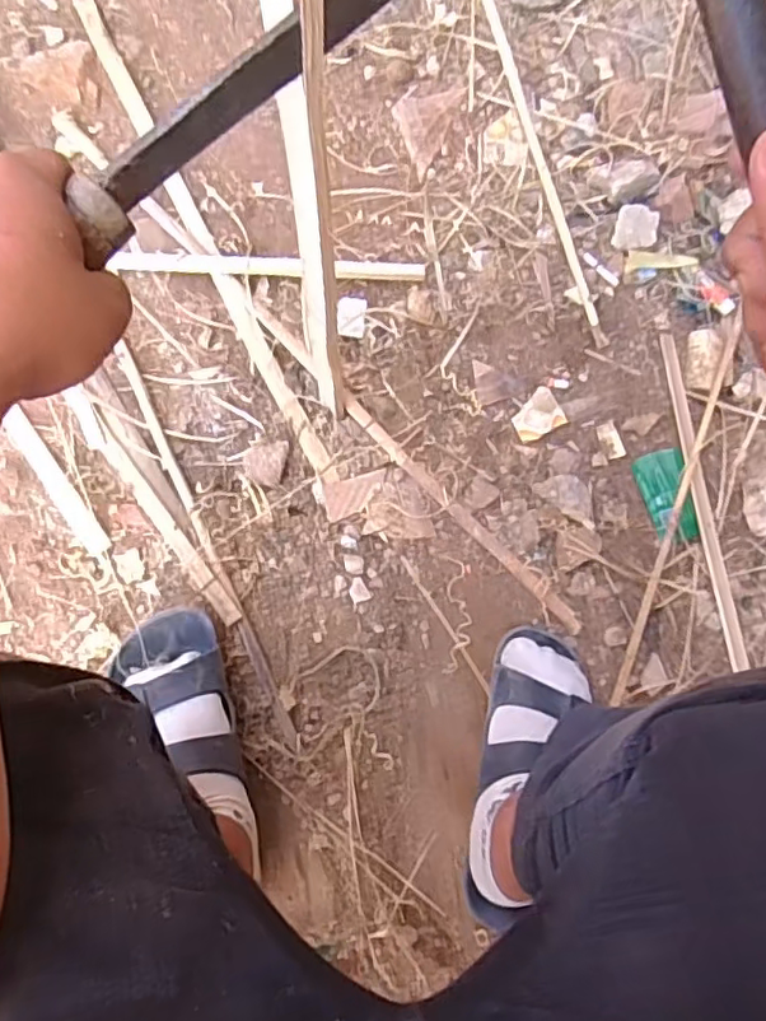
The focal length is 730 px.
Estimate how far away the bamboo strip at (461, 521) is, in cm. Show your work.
Endpoints: (346, 402), (579, 628)
Physical size ≈ 33.2 cm
Apparent size = √((579 - 346)² + (628 - 402)²) = 325 px
Depth = focal length · physical size / apparent size = 730 · 33.2 / 325 = 74.6 cm
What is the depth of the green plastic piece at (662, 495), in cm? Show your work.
Endpoints: (663, 449), (687, 543)
Physical size ≈ 10.3 cm
Apparent size = √((687 - 663)² + (543 - 449)²) = 97 px
Depth = focal length · physical size / apparent size = 730 · 10.3 / 97 = 77.5 cm
